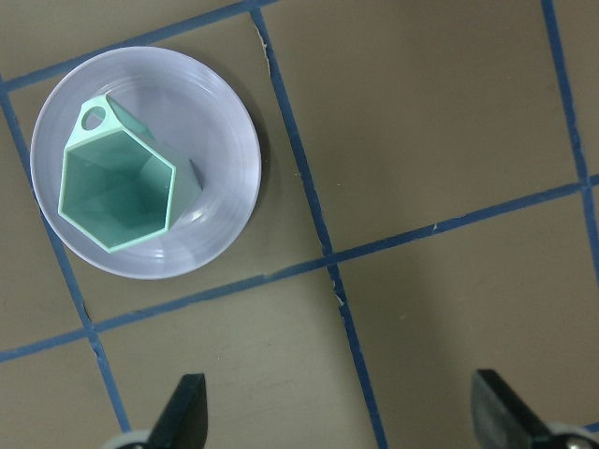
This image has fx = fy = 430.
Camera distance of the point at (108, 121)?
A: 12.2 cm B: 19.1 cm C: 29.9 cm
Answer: C
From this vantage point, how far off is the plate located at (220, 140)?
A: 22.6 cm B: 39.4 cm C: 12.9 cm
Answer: B
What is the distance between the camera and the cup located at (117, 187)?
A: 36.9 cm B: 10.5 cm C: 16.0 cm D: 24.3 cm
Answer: A
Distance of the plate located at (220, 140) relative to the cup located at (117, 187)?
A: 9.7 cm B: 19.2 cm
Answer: A
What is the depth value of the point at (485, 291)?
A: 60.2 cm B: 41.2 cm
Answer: B
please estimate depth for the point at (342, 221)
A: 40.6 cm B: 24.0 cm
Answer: A
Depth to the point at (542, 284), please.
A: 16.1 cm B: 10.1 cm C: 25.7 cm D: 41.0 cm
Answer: D
